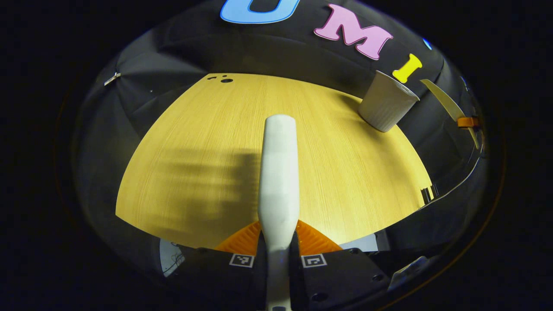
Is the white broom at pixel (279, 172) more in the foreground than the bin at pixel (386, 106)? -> yep
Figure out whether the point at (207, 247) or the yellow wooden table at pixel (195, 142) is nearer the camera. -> The point at (207, 247).
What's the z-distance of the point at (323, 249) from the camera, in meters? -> 0.079 meters.
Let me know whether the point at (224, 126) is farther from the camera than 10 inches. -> yep
